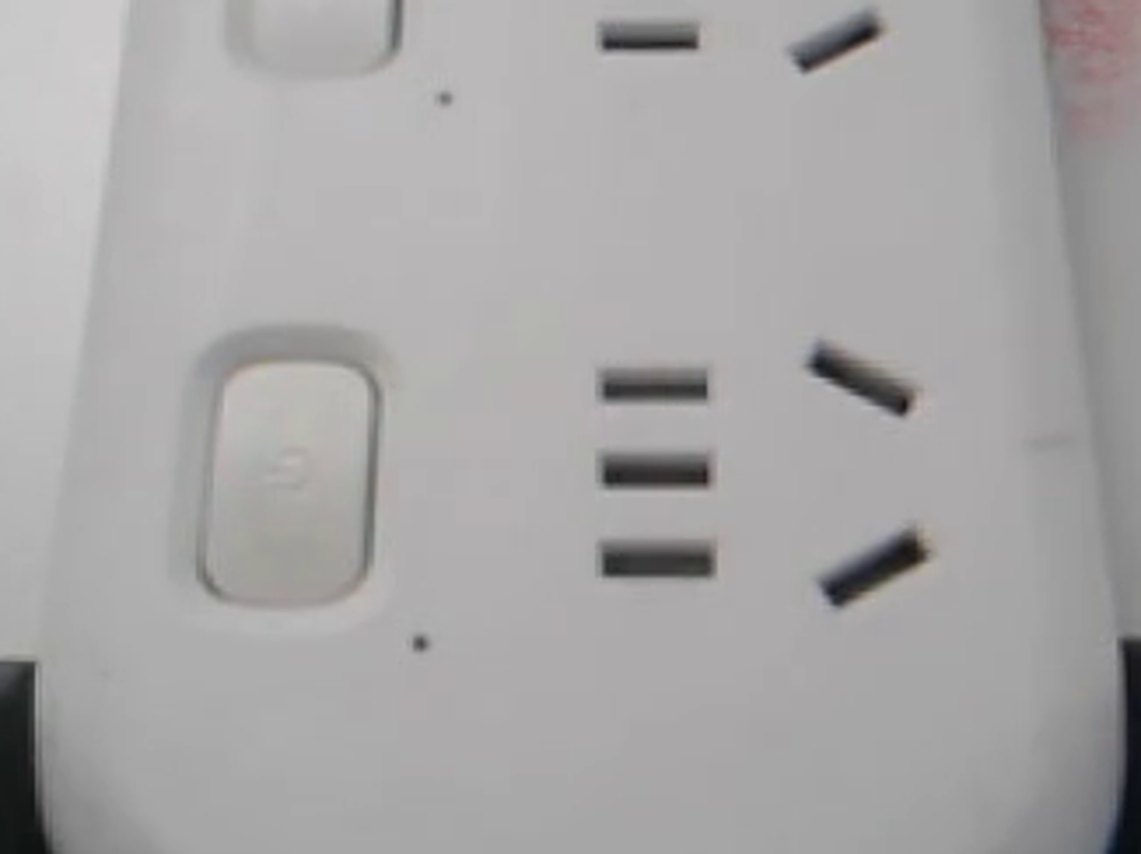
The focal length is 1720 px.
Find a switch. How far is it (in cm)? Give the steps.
Position in the image: (292, 470)
Opposite edges: (280, 608), (295, 363)
Size in pixels = sqrt((295 - 280)^2 + (608 - 363)^2) = 245 px
Physical size: about 1.6 cm
Distance = focal length * physical size / size in pixels = 1720 * 1.6 / 245 = 11.2 cm
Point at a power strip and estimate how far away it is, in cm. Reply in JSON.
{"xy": [568, 330], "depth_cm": 11.2}
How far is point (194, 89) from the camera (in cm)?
12.1
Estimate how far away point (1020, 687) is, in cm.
10.2
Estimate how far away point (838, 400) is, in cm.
11.0
